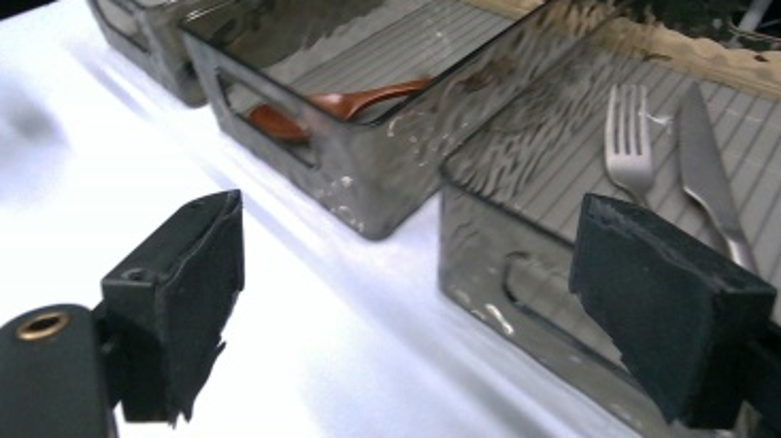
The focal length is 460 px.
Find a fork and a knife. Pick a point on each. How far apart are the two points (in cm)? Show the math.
Fork: at (628, 160), depth ≈ 25.3 cm
Knife: at (705, 183), depth ≈ 23.9 cm
Difference in the image plane ≈ 3.4 cm
Depth difference = 25.3 - 23.9 = 1.4 cm
Distance = √(difference in the image plane² + depth difference²) = √(3.4² + 1.4²) = 3.7 cm
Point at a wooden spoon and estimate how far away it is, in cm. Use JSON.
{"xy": [362, 98], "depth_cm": 29.7}
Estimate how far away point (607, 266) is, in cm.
8.6
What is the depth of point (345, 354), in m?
0.195
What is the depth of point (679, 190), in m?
0.242
